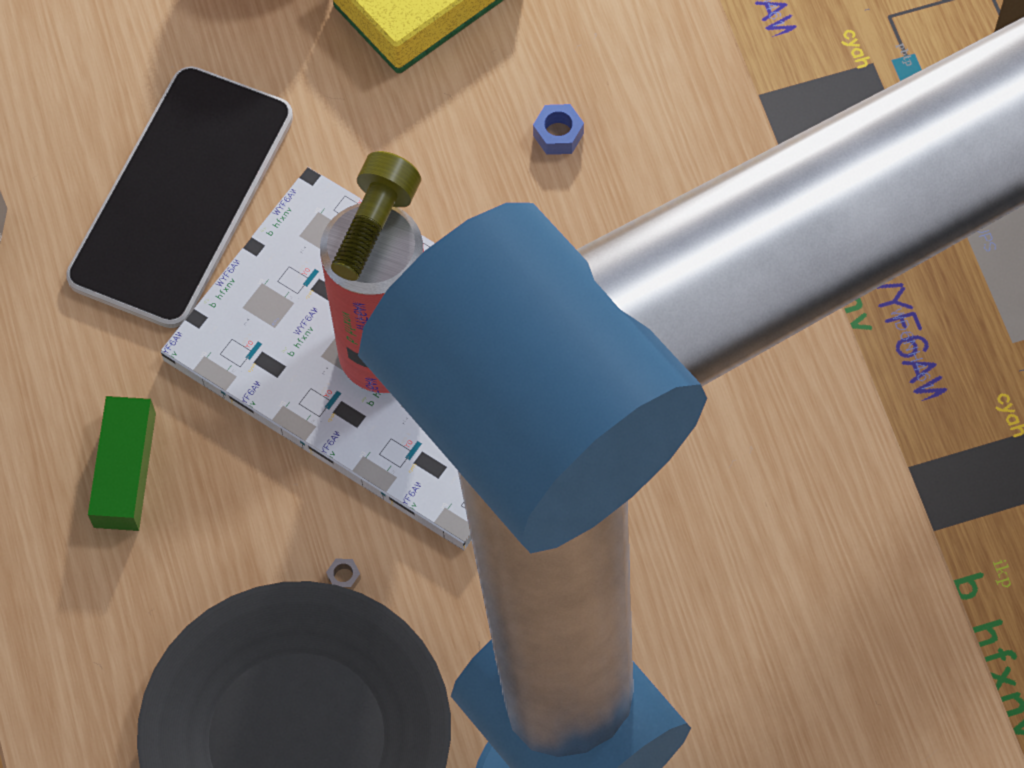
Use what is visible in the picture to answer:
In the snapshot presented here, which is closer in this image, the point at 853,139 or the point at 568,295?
the point at 568,295

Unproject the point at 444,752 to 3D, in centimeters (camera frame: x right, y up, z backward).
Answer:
(-3.5, -19.1, -135.4)

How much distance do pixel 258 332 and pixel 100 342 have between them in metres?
0.091

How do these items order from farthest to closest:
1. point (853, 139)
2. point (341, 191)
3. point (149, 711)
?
point (341, 191)
point (149, 711)
point (853, 139)

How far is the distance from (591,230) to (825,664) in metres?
0.288

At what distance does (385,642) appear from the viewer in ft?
4.542

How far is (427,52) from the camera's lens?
154.3 centimetres

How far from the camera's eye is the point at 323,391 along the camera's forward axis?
1.446 meters

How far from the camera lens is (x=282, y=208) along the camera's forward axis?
1493 millimetres

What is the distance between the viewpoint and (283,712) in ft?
4.526

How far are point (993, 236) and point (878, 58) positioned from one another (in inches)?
7.63

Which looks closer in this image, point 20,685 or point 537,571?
point 537,571

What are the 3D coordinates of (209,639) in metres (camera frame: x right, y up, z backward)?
(-0.161, -0.136, -1.386)

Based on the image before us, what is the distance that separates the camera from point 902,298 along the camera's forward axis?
216.3 cm

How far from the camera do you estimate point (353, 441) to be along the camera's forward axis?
143.3 centimetres

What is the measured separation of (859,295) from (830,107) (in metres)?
1.385

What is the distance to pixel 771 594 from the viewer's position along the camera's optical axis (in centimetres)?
140.7
